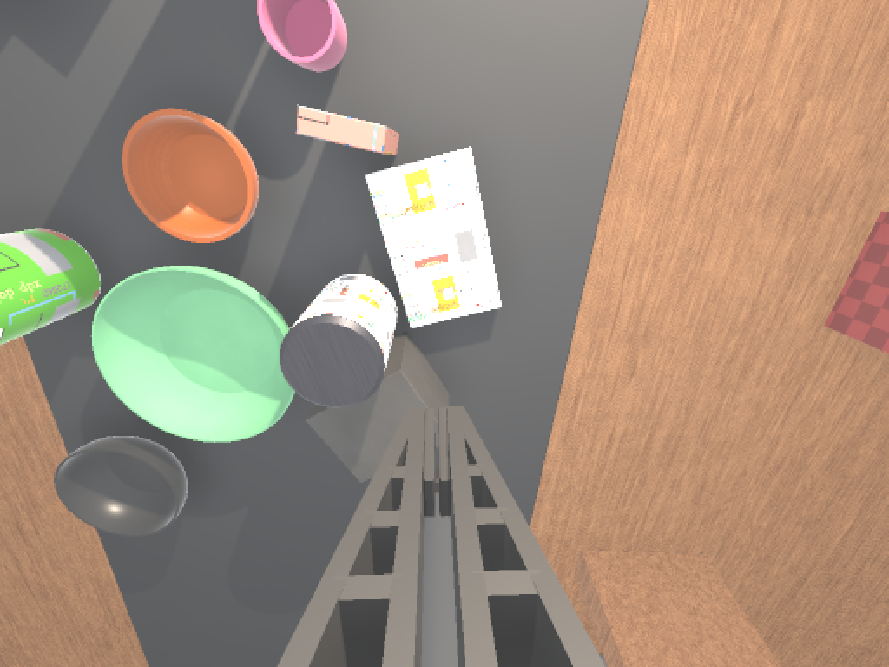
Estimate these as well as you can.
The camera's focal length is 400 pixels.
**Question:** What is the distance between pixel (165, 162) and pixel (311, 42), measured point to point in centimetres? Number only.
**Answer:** 15

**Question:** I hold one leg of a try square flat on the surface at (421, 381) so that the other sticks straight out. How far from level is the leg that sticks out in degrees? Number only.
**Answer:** 1

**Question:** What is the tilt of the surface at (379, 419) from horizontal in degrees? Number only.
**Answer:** 0

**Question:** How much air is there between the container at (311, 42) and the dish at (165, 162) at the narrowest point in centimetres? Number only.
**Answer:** 7

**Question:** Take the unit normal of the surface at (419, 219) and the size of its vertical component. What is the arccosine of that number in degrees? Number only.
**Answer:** 0

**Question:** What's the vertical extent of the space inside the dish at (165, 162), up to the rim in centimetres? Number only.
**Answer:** 3

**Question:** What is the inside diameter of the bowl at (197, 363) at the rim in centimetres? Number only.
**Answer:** 17

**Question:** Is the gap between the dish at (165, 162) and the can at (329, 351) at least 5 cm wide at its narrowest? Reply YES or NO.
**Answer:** YES.

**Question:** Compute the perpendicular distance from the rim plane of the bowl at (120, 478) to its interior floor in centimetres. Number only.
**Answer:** 4

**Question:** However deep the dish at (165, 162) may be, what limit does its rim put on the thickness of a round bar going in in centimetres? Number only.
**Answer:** 9

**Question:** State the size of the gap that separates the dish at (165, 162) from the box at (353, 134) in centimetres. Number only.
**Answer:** 6

